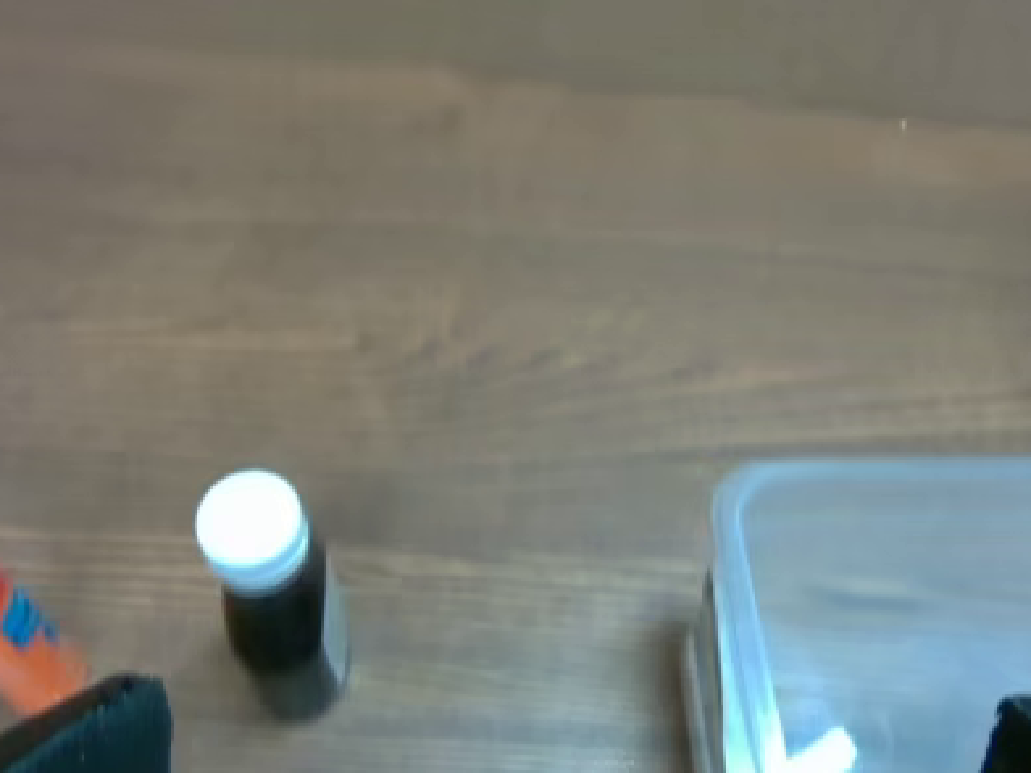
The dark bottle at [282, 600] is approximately 1.4 inches in width.
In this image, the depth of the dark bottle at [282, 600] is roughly 10.3 inches.
